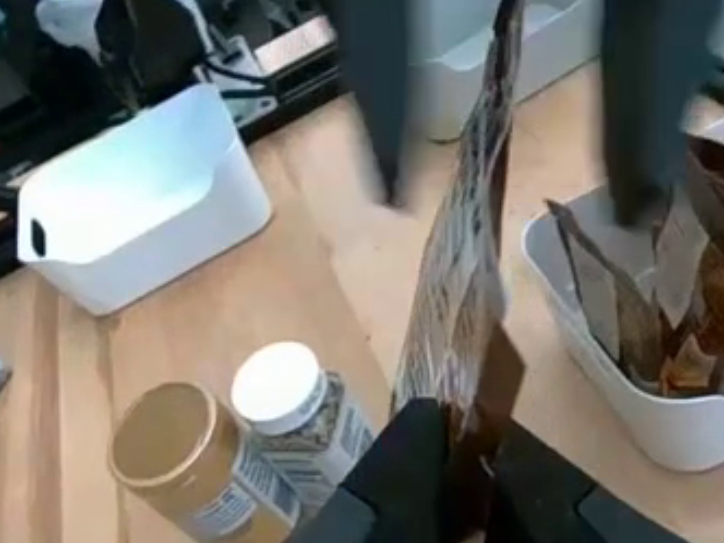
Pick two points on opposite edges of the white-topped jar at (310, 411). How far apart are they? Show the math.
Actual size: about 5.1 cm
Edges: (262, 448), (346, 385)
Size in pixels = sqrt((346 - 262)^2 + (448 - 385)^2) = 105 px
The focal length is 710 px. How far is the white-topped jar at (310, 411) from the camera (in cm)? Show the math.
Distance = focal length * actual size / size in pixels = 710 * 5.1 / 105 = 34.5 cm
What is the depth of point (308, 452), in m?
0.341
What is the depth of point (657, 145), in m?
0.090
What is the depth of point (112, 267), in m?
0.556
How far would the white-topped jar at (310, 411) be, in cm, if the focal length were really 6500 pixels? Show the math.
Distance = focal length * actual size / size in pixels = 6500 * 5.1 / 105 = 315.7 cm
